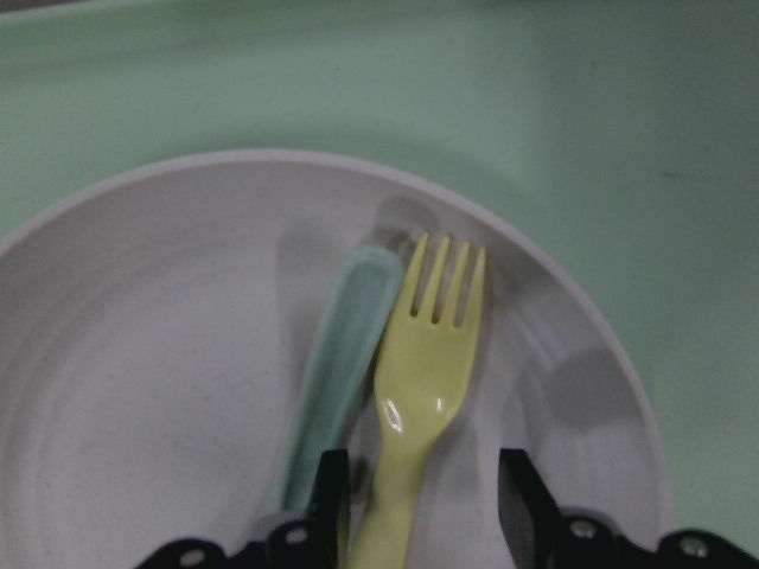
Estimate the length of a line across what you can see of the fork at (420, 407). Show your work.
Actual size ≈ 2.2 cm
Endpoints: (376, 398), (454, 414)
Size in pixels = √((454 − 376)² + (414 − 398)²) = 80 px
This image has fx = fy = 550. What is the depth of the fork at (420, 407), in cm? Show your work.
Distance = focal length × actual size / size in pixels = 550 × 2.2 / 80 = 15.1 cm
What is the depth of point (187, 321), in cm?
14.9
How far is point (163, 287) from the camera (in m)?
0.147
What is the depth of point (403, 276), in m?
0.150
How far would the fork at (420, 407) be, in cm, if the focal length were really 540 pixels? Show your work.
Distance = focal length × actual size / size in pixels = 540 × 2.2 / 80 = 14.8 cm
